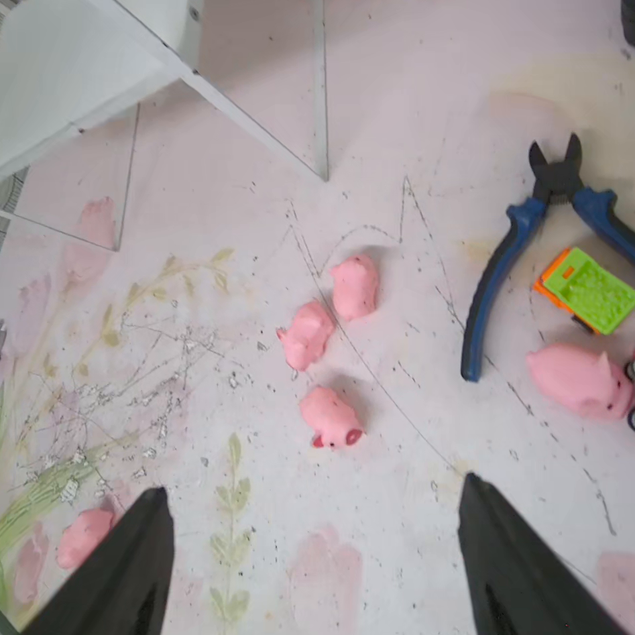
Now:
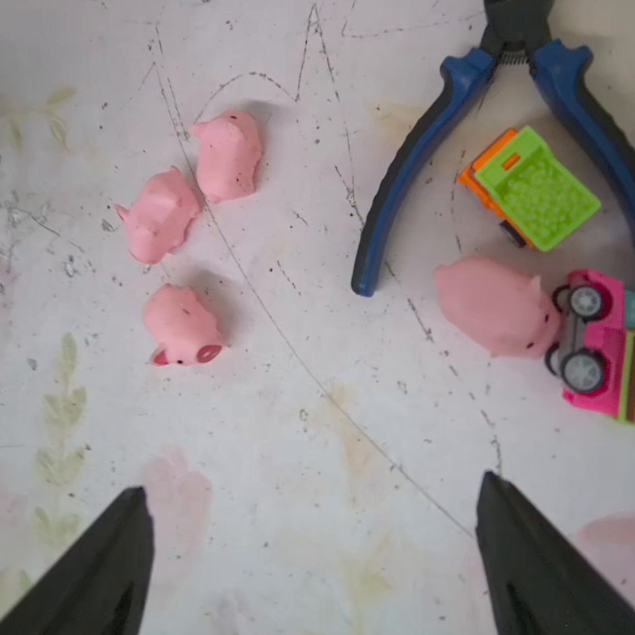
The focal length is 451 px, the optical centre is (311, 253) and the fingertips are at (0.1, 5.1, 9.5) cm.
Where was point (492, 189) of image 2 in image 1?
[558, 293]
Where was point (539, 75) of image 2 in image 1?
[579, 210]
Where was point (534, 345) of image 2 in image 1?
[613, 407]
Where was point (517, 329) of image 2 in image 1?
[596, 393]
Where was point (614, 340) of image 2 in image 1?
out of view
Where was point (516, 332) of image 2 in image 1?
[595, 395]
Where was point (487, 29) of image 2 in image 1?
[536, 183]
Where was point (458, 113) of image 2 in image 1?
[525, 241]
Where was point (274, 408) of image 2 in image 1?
[409, 482]
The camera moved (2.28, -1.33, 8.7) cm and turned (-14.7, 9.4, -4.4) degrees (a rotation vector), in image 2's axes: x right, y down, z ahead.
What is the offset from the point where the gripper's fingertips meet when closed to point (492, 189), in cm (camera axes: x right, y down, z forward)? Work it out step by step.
Match in image 1: (558, 293)
Lens distortion: small
With the camera's turn undone = (558, 293) rotated by (14.7, -9.4, 4.4) degrees = (471, 193)
Disparity in x = 471 - 492 = -21 px
Pixels from centre = 471 - 311 = 160 px
Depth = (focal length · move right - pixels from centre · move ahead) / disparity = (451 · 2.28 - 160 · 8.7) / (-21) = (1028.28 - 1392) / (-21) = -363.72 / (-21) = 17.3 cm
Right of the camera ≈ 7.0 cm
Down from the camera ≈ -2.2 cm
From the fingertips = (right, down, depth) - fingertips = (7.0, -2.2, 17.3) - (0.1, 5.1, 9.5) = (6.9, -7.3, 7.8) cm
Would closing now pinch that exact spot? no
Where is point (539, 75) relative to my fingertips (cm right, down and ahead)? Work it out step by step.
Match in image 1: (579, 210)
Lens distortion: small, but non-square pixels can throw off triangulation
Depth by eye ≈ 18.1 cm
Right of the camera ≈ 9.2 cm
Down from the camera ≈ -6.7 cm
From the fingertips = (right, down, depth) - fingertips = (9.2, -6.7, 18.1) - (0.1, 5.1, 9.5) = (9.1, -11.8, 8.6) cm
Would closing now pinch that exact spot? no
